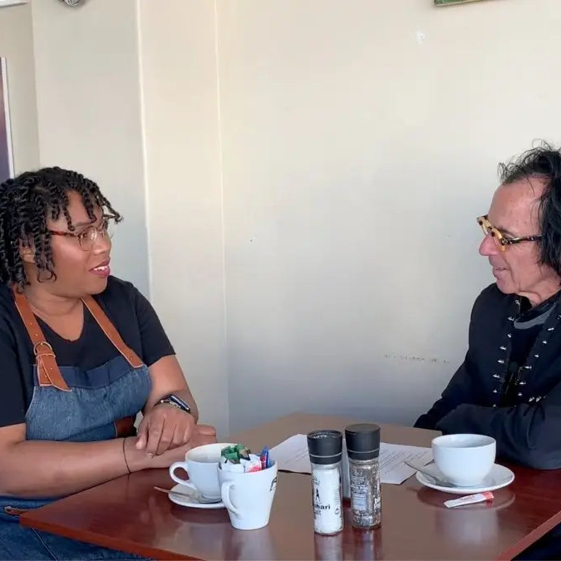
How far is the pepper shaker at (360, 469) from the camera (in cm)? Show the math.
Endpoints: (362, 423), (364, 528)
Physical size ≈ 15.5 cm
Size in pixels = √((364 − 362)² + (528 − 423)²) = 105 px
Focal length ≈ 850 px
Distance from the camera = focal length × physical size / size in pixels = 850 × 15.5 / 105 = 125.5 cm
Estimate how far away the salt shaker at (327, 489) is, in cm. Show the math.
Endpoints: (324, 429), (325, 535)
Physical size ≈ 15.5 cm
Size in pixels = √((325 − 324)² + (535 − 429)²) = 106 px
Distance from the camera = focal length × physical size / size in pixels = 850 × 15.5 / 106 = 124.3 cm
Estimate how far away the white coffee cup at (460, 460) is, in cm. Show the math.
Endpoints: (432, 454), (496, 454)
Physical size ≈ 10.5 cm
Size in pixels = 496 − 432 = 64 px
Distance from the camera = focal length × physical size / size in pixels = 850 × 10.5 / 64 = 139.5 cm
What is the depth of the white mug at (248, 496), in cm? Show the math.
Endpoints: (248, 472), (248, 530)
Physical size ≈ 8.7 cm
Size in pixels = 530 − 472 = 58 px
Distance from the camera = focal length × physical size / size in pixels = 850 × 8.7 / 58 = 127.5 cm
